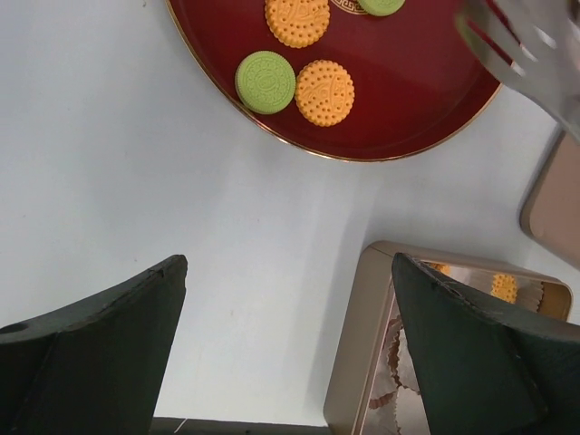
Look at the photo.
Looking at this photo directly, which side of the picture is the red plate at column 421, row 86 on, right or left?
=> Right
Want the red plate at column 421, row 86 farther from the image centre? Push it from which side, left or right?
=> Left
